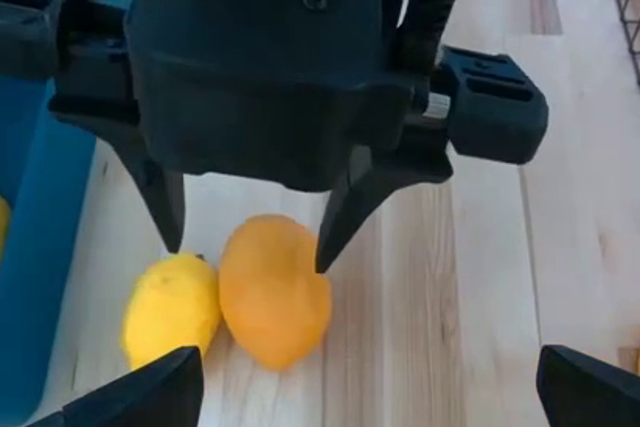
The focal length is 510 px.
> Approach-axis distance from fingertips to the orange fruit located at column 277, row 305, please. I need it in centimetres. Format: JSON
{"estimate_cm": 12.2}
> The orange fruit located at column 277, row 305, relative to the gripper: left side or right side? Format: JSON
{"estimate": "left"}
